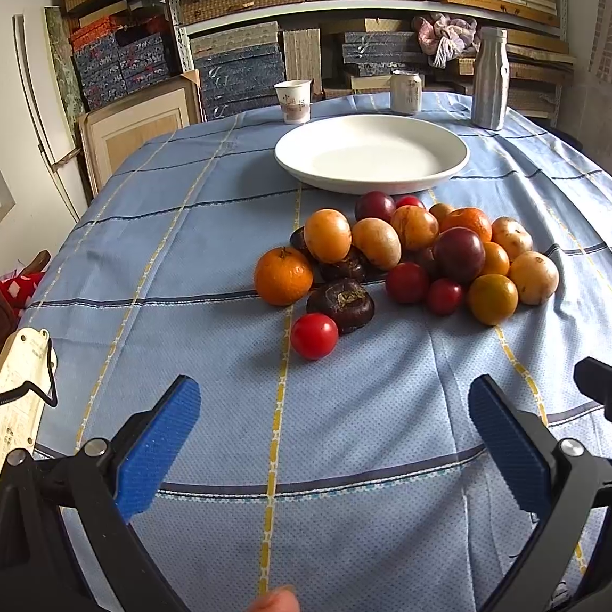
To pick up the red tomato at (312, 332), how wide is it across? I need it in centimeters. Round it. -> 3 cm
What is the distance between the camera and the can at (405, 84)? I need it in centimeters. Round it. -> 55 cm
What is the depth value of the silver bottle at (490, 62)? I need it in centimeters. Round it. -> 45 cm
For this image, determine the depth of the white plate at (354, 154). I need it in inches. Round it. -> 18 in
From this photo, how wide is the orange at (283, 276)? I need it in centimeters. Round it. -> 5 cm
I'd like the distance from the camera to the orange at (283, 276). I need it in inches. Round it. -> 9 in
